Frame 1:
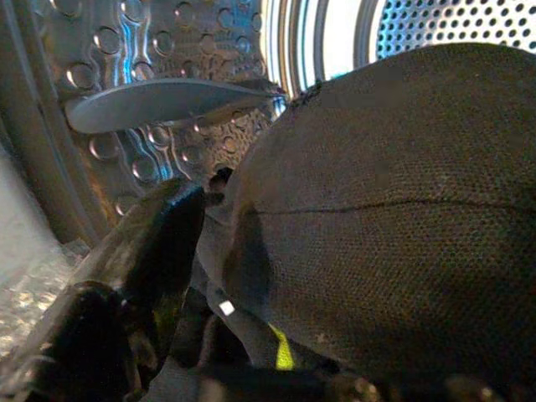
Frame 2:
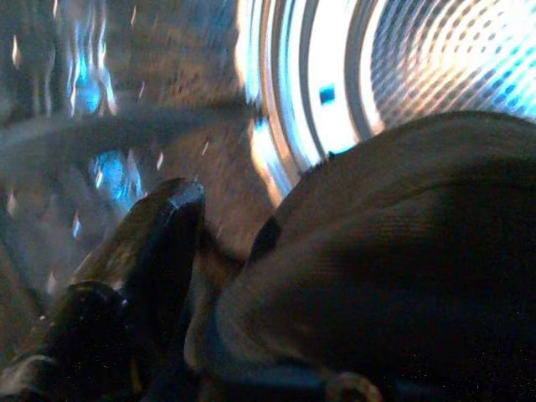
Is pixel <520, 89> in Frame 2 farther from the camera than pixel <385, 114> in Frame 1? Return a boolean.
true
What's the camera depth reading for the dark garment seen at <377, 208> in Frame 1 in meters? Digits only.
0.069
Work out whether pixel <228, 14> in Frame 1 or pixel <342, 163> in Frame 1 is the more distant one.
pixel <228, 14> in Frame 1
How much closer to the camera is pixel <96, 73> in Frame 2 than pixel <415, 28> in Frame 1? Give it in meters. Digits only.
0.161
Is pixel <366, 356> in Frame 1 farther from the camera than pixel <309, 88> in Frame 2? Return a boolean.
false
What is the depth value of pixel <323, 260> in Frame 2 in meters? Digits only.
0.067
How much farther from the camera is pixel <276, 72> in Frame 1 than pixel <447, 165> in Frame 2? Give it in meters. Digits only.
0.442
